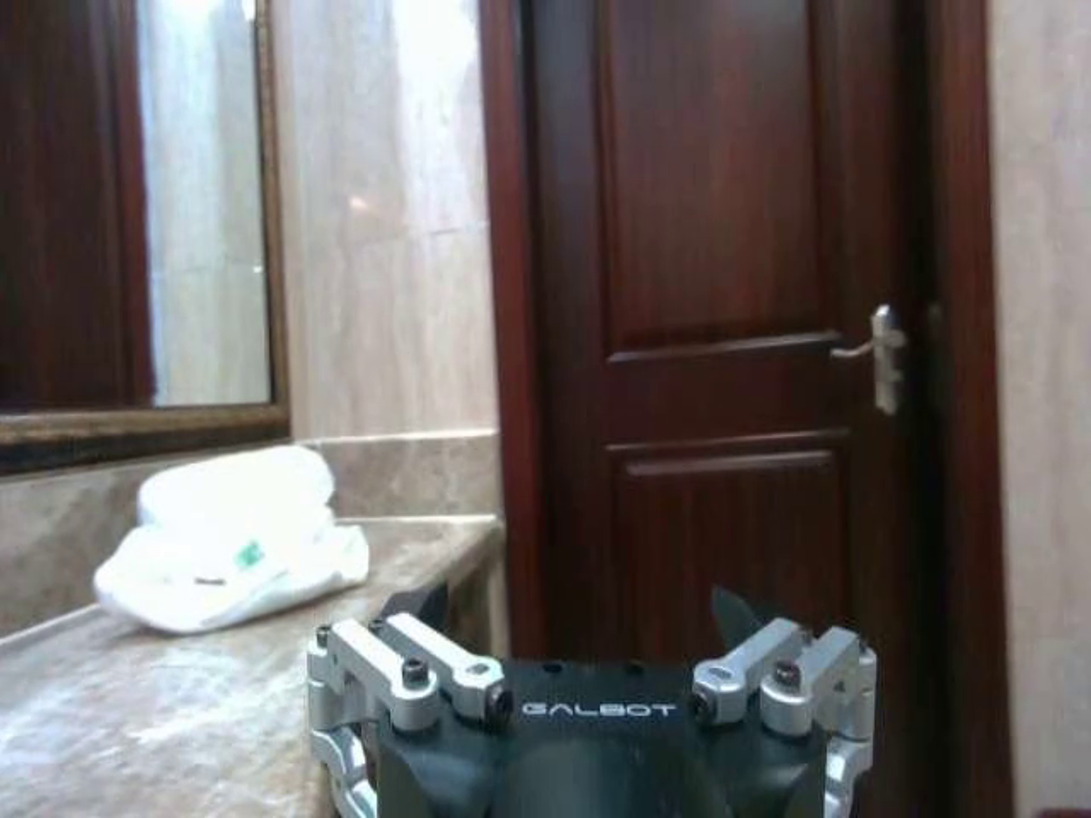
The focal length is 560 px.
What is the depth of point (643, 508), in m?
1.102
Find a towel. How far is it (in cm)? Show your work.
Location: (230, 542)
Edges: (201, 461), (246, 621)
Span in the image = √((246 - 201)² + (621 - 461)²) = 166 px
Real span ≈ 17.4 cm
Depth = focal length × real span / span in the image = 560 × 17.4 / 166 = 58.7 cm
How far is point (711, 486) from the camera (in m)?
1.076
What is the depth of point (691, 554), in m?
1.087
